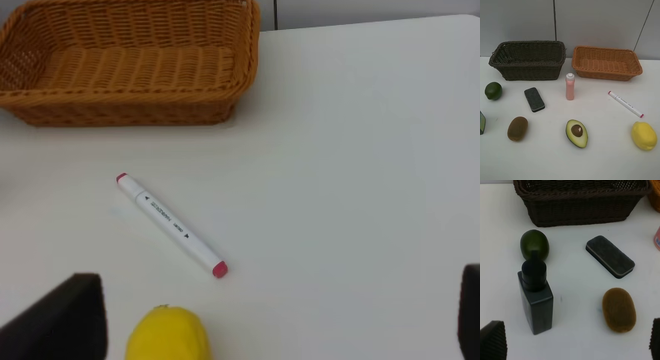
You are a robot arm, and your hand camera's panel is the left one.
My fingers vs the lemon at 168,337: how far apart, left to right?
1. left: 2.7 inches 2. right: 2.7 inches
1

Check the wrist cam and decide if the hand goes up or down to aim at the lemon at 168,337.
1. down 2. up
1

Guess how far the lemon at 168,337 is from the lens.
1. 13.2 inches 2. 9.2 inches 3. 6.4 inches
1

